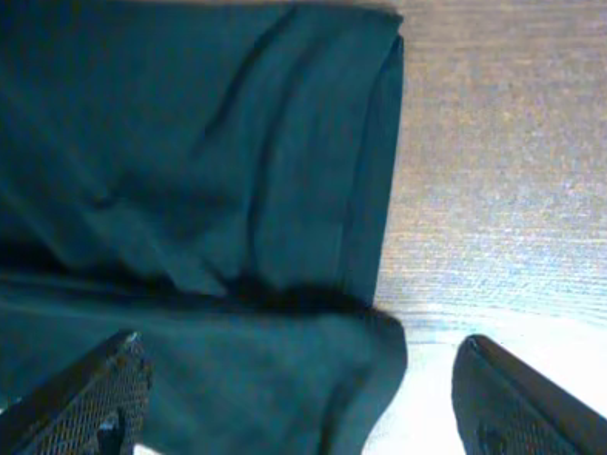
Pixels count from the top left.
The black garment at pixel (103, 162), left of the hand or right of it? Relative to my fingers, the black garment at pixel (103, 162) is on my left.
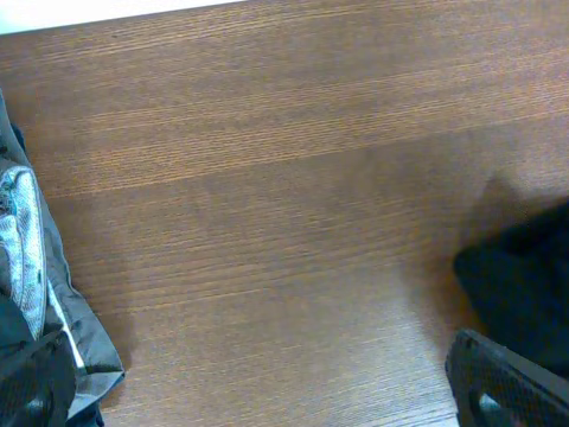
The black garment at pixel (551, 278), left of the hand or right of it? Relative to my fingers, the black garment at pixel (551, 278) is on my right.
